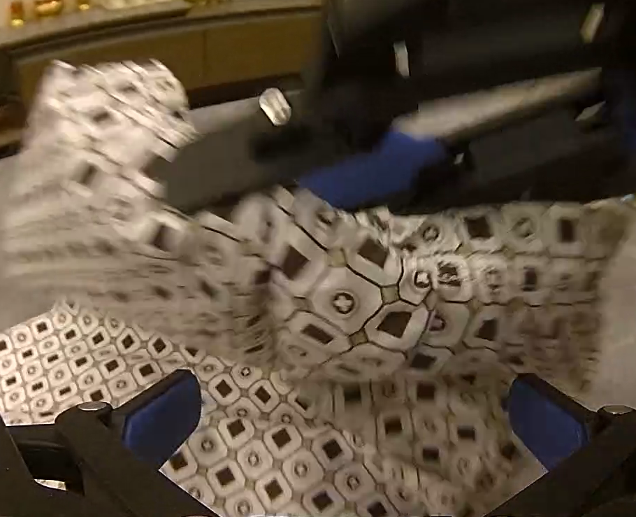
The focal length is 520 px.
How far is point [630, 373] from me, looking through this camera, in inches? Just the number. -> 11.7
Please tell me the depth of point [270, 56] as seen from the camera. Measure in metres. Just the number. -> 1.609
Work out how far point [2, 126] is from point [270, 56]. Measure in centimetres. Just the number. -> 88.5
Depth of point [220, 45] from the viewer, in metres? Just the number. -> 1.512
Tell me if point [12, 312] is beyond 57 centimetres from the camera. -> no
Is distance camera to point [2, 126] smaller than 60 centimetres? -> no
